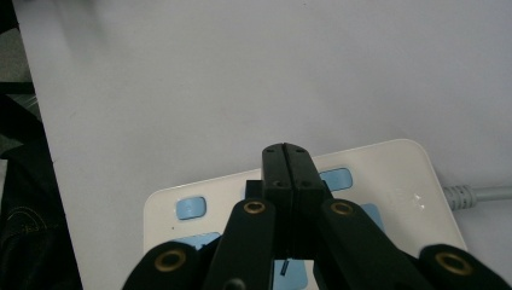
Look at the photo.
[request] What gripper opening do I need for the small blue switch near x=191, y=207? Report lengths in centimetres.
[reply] The small blue switch near x=191, y=207 measures 1.1 centimetres across.
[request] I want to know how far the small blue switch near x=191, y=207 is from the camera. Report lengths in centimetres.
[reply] The small blue switch near x=191, y=207 appears at a camera distance of 15.4 centimetres.
